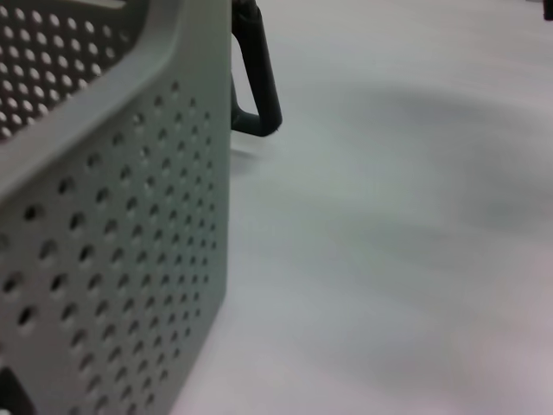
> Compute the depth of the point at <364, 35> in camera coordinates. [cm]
55.5cm
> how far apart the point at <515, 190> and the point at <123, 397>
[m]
0.286m
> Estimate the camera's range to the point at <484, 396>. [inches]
9.2in
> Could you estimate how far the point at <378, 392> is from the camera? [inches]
9.2in
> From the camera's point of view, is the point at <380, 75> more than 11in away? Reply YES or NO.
YES
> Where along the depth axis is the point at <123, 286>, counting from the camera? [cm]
14.9cm
